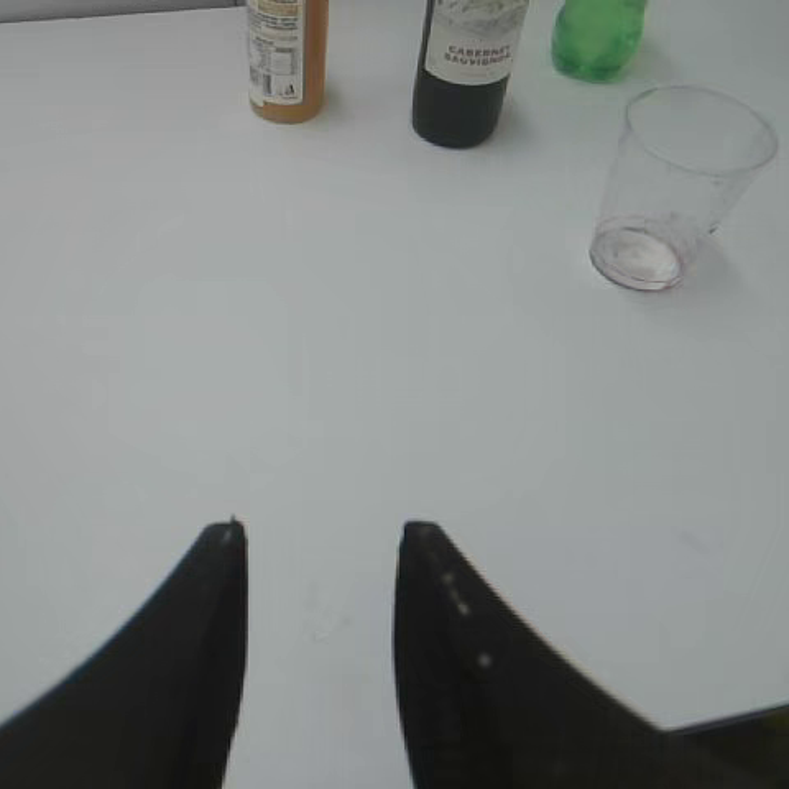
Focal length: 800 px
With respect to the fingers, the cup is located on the right.
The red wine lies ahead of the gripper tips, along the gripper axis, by 40.4cm.
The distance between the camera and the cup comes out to 38.7cm.
